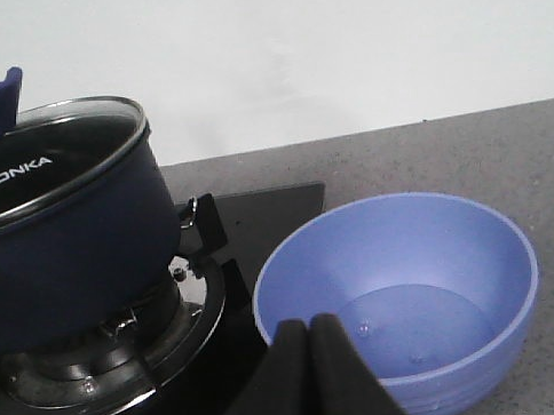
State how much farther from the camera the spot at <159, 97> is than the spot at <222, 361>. Relative to the spot at <222, 361>, the spot at <159, 97> is further back by 24.6 cm.
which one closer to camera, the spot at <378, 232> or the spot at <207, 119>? Between the spot at <378, 232> and the spot at <207, 119>, the one that comes first in depth is the spot at <378, 232>.
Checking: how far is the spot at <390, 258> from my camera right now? In camera coordinates, the spot at <390, 258> has a depth of 36.7 cm.
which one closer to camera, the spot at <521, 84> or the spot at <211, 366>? Of the two, the spot at <521, 84> and the spot at <211, 366>, the one nearest the camera is the spot at <211, 366>.
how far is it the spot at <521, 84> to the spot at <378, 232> The distance separating the spot at <521, 84> and the spot at <378, 232> is roughly 29.7 cm.
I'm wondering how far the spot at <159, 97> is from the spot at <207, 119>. In the real scene, the spot at <207, 119> and the spot at <159, 97> are separated by 5.6 cm, point to point.
